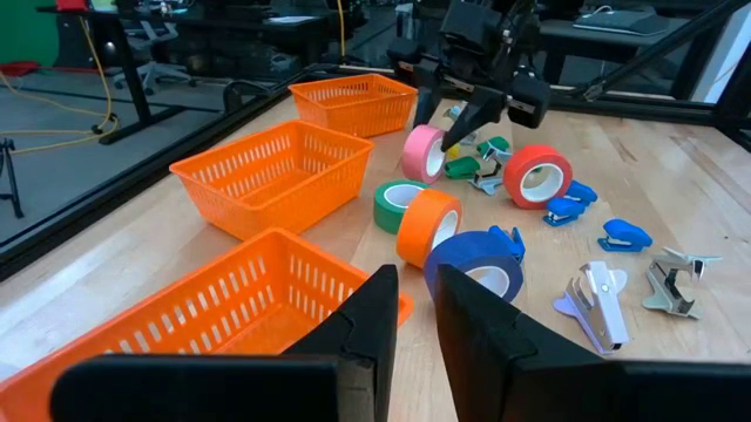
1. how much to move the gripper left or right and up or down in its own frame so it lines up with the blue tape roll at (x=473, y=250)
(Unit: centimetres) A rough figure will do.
Right 5 centimetres, down 5 centimetres.
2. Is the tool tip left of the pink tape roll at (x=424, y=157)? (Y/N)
Y.
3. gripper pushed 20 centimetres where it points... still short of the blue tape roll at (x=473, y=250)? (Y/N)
N.
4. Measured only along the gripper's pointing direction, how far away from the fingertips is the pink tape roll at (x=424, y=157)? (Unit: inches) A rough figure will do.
Approximately 12 inches.
